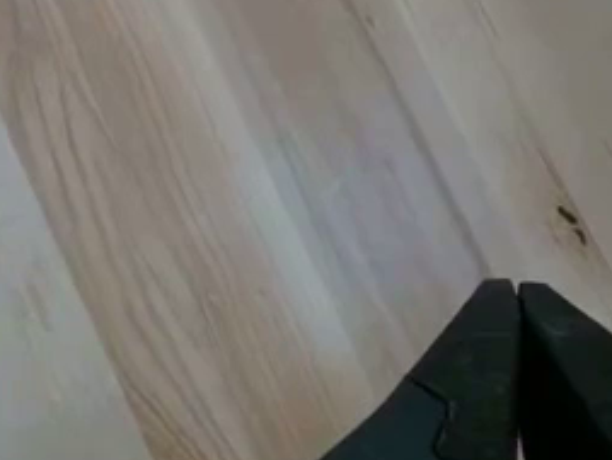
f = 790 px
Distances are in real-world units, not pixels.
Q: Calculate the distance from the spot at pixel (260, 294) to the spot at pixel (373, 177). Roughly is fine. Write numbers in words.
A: Four centimetres
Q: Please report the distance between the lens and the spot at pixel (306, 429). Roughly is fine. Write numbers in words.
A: Seventeen centimetres
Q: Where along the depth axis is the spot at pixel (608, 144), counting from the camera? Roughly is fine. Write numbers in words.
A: Eighteen centimetres
